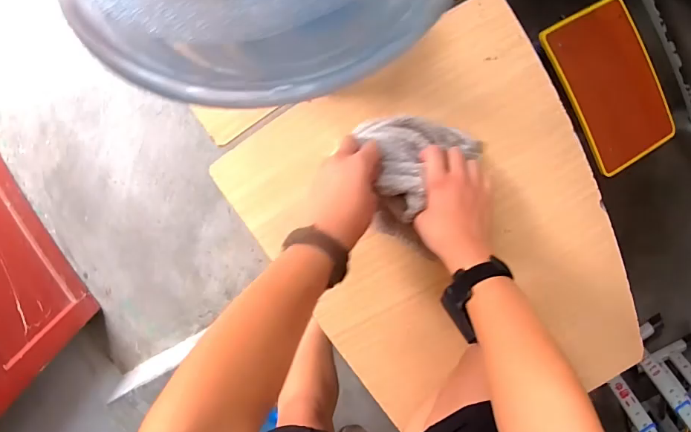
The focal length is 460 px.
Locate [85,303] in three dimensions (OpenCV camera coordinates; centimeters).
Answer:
(-92.6, 29.6, 141.7)

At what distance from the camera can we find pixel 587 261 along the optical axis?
601 mm

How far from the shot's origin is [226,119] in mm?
573

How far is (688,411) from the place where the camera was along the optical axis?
1027mm

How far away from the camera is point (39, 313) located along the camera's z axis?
1.196 metres

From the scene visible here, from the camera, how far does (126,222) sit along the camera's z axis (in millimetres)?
1401

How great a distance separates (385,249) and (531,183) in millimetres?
222

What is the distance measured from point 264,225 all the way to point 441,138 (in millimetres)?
261

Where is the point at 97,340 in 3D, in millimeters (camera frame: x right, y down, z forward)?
(-944, 458, 1506)

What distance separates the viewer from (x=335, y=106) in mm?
569

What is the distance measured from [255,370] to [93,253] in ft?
4.518

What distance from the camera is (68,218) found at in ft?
4.587

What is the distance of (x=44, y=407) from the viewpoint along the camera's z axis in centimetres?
112.9

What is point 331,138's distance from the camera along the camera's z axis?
0.575m

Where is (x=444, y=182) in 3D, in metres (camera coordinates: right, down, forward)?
(0.114, -0.039, 0.516)

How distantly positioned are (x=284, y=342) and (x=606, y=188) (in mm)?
1382
